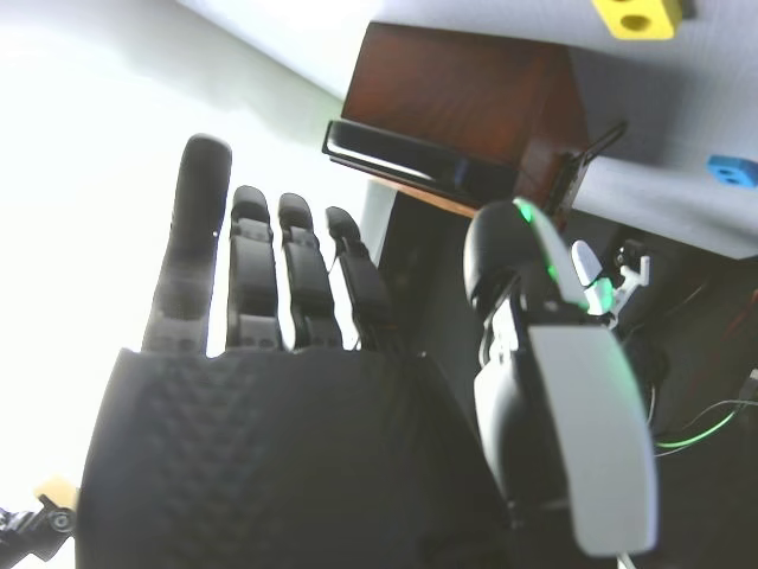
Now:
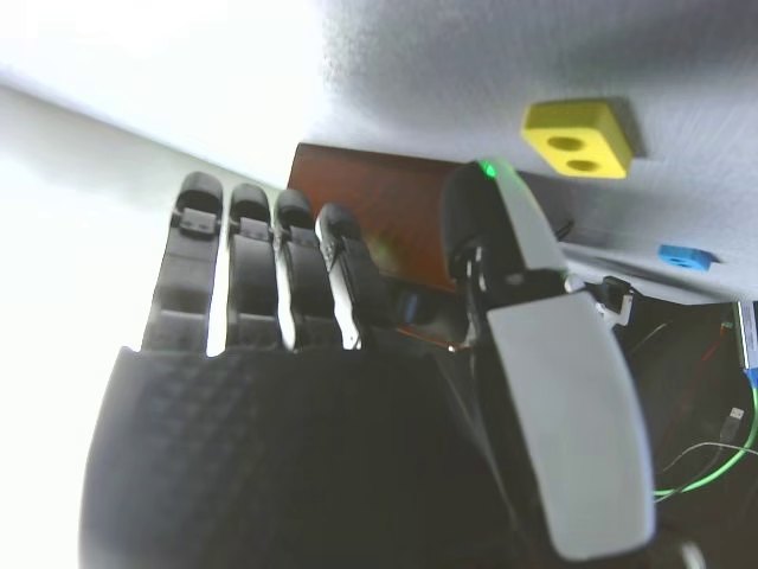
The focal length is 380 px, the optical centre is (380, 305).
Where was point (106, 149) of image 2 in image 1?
[183, 37]
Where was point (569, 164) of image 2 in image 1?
[622, 21]
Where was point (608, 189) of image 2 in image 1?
[660, 67]
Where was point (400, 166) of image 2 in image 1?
[465, 45]
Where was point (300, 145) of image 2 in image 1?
[371, 24]
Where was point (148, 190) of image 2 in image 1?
[218, 82]
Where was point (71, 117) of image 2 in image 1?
[155, 1]
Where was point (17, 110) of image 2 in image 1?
out of view
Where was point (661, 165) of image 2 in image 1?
[708, 31]
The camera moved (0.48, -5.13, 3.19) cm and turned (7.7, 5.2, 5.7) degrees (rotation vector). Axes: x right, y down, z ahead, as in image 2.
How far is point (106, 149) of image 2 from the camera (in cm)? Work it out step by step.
Same point in image 1: (183, 37)
Lens distortion: too large to triangulate
Depth by eye ≈ 34.8 cm
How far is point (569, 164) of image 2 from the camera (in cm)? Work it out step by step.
Same point in image 1: (622, 21)
Lens distortion: too large to triangulate
Depth by eye ≈ 13.6 cm
